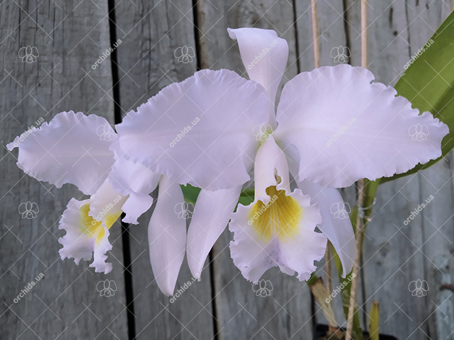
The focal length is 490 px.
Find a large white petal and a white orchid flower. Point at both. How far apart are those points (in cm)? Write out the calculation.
Large white petal: pixel (353, 127), depth ≈ 21.8 cm
White orchid flower: pixel (293, 142), depth ≈ 23.7 cm
Gap in the image plane ≈ 2.5 cm
Depth gap = 23.7 - 21.8 = 1.9 cm
Straight-line distance = √(gap in the image plane² + depth gap²) = √(2.5² + 1.9²) = 3.1 cm
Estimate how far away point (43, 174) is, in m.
0.252
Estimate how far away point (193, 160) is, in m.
0.218
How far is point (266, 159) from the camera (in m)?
0.233
